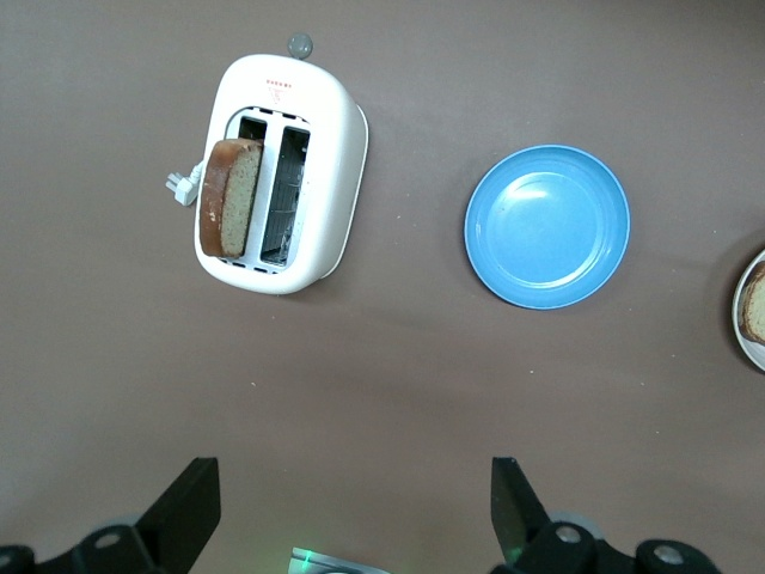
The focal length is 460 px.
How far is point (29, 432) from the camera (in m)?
0.68
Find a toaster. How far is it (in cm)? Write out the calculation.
Pixel: (280, 101)
Edges: (256, 290), (304, 61)
Span in the image = sqrt((304 - 256)**2 + (290 - 61)**2) = 234 px
Actual span ~ 21.6 cm
Depth = focal length * actual span / span in the image = 460 * 21.6 / 234 = 42.5 cm
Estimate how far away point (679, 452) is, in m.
0.62
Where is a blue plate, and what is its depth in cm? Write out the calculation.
Pixel: (548, 212)
Edges: (465, 227), (629, 227)
Span in the image = 629 - 465 = 164 px
Actual span ~ 19.7 cm
Depth = focal length * actual span / span in the image = 460 * 19.7 / 164 = 55.3 cm
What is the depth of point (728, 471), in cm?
62.5
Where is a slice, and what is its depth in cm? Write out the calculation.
Pixel: (232, 170)
Edges: (216, 256), (237, 139)
Span in the image = sqrt((237 - 216)**2 + (256 - 139)**2) = 119 px
Actual span ~ 10.1 cm
Depth = focal length * actual span / span in the image = 460 * 10.1 / 119 = 39.0 cm
